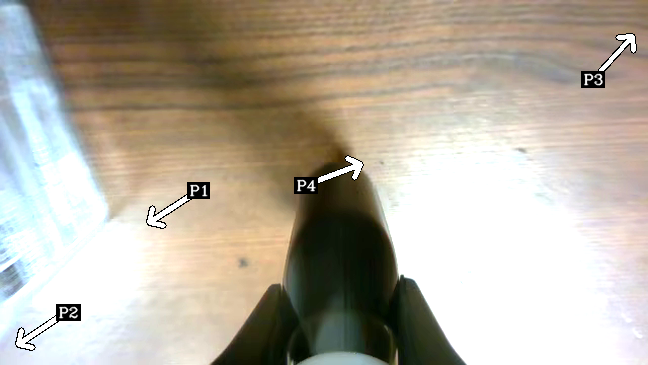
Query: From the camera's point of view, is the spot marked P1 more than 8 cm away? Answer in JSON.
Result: {"value": true}
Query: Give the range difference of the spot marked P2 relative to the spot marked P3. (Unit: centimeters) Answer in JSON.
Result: {"value_cm": 7.3}
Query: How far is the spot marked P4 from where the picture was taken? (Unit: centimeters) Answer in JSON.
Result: {"value_cm": 15.7}
